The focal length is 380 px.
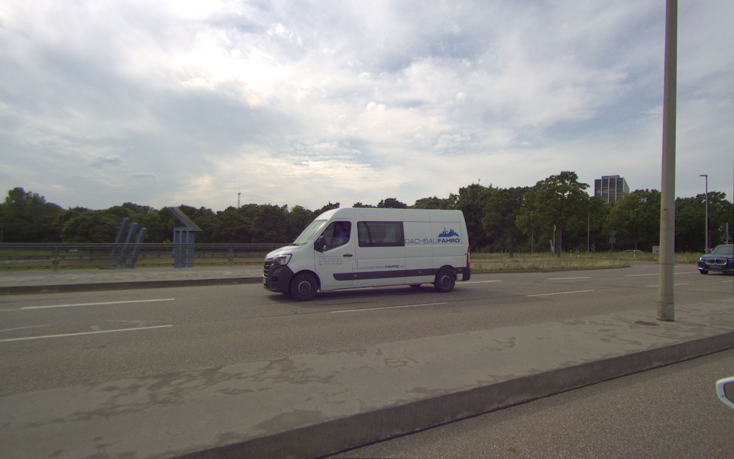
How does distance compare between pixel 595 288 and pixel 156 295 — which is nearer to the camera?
pixel 156 295

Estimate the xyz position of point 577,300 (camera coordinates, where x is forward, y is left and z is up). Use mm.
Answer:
(9132, -5038, -1592)

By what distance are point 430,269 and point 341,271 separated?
2.76 m

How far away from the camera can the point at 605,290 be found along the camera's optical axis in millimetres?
11110

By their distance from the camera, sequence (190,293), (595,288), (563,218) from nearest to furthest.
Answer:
(190,293) < (595,288) < (563,218)

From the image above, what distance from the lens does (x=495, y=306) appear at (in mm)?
8315

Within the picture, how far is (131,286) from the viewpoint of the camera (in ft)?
39.7

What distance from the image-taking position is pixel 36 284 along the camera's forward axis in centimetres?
1120

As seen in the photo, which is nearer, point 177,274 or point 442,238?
point 442,238

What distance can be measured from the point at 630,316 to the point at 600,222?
83.3 meters

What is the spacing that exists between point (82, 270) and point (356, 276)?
37.9 feet

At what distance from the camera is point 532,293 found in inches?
410

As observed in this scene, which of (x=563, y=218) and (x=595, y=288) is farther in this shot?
(x=563, y=218)

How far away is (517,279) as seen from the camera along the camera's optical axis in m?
14.5

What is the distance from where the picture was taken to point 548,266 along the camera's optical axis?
22.5m

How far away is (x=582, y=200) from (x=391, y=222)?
40.8m

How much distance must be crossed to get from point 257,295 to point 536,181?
45.8 meters

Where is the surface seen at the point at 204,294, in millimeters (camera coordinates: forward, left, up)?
(10411, 4571, -1643)

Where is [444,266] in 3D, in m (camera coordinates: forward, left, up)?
(11.34, -2.24, -0.99)

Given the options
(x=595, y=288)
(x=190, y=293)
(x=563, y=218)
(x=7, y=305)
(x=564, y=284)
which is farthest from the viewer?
(x=563, y=218)

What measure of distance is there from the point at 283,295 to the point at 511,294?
6.13 m

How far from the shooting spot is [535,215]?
5444 cm

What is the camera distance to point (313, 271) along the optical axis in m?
9.69
